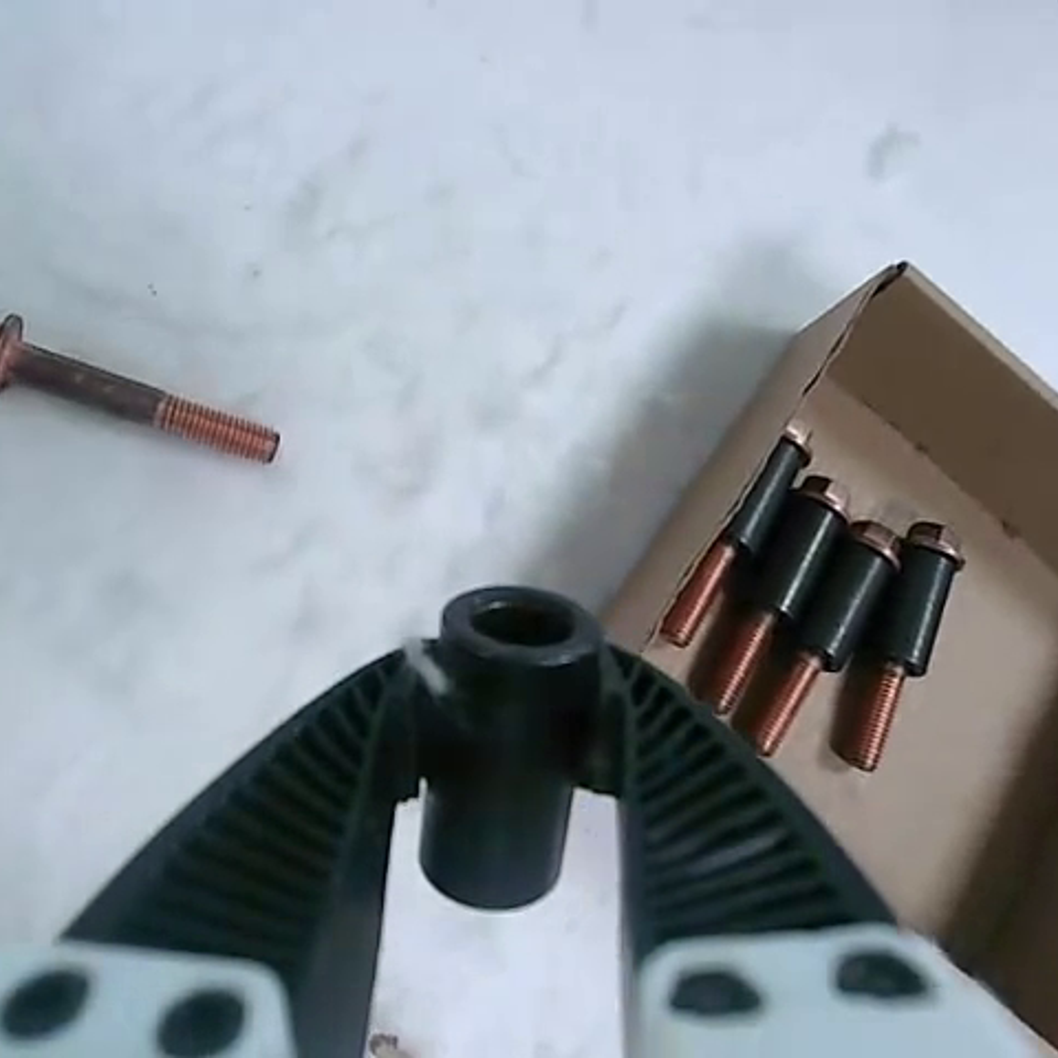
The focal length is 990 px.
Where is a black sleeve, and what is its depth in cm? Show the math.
Location: (505, 812)
Opposite edges: (519, 587), (519, 909)
Span in pixels = 909 − 587 = 322 px
Real span ≈ 4.4 cm
Distance = focal length × real span ÷ span in pixels = 990 × 4.4 ÷ 322 = 13.5 cm
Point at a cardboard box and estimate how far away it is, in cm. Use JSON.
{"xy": [1006, 452], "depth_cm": 29.0}
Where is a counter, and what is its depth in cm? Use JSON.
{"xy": [378, 155], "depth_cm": 27.9}
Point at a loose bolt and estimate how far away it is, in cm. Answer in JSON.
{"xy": [113, 393], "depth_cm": 23.5}
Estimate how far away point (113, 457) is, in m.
0.241
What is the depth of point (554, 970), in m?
0.246
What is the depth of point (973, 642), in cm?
30.3
